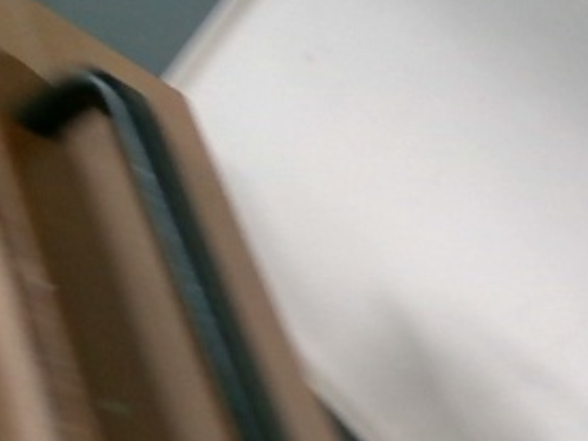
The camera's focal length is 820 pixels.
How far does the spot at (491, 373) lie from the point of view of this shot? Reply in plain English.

Somewhere near 16.2 in.

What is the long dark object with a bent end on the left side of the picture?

A dark bar-shaped handle

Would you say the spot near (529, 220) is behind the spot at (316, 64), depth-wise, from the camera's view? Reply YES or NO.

NO

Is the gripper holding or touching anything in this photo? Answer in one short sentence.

No gripper can be clearly made out in the photo, so nothing can be seen being held or touched.

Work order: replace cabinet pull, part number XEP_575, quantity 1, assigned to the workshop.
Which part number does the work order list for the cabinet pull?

XEP_575

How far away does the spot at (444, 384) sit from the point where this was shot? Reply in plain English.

Roughly 16.7 in from the viewpoint.

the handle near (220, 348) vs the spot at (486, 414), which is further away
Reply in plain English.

The spot at (486, 414) is more distant.

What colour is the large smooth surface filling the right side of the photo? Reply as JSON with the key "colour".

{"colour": "white"}

